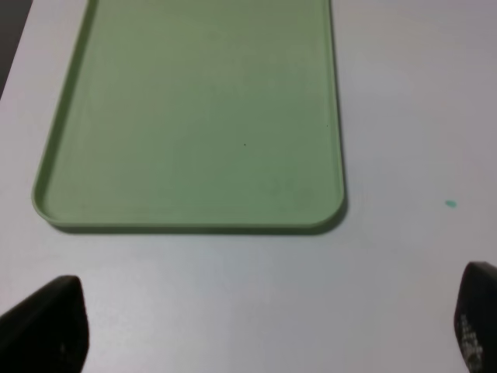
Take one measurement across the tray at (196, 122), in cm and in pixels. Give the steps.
Actual span ≈ 26.5 cm
Edge pixels: (55, 116), (338, 116)
Span in pixels = 338 − 55 = 283 px
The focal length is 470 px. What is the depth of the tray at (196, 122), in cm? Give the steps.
Distance from the camera = focal length × actual span ÷ span in pixels = 470 × 26.5 ÷ 283 = 44.0 cm
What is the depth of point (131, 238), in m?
0.390
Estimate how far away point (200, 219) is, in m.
0.395
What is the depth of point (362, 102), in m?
0.456
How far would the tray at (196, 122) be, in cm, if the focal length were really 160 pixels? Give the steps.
Distance from the camera = focal length × actual span ÷ span in pixels = 160 × 26.5 ÷ 283 = 15.0 cm
